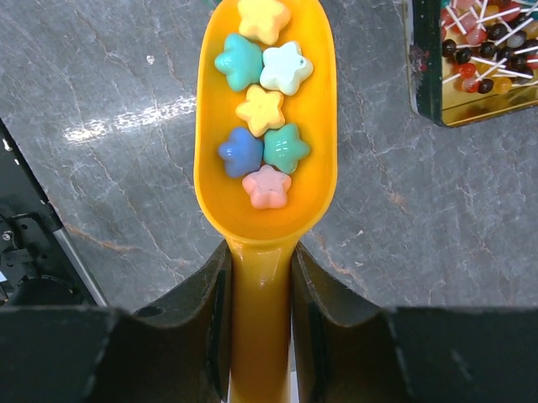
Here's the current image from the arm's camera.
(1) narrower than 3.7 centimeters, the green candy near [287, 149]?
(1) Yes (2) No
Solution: (1)
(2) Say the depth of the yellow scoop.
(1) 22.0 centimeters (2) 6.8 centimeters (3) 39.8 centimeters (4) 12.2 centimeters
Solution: (4)
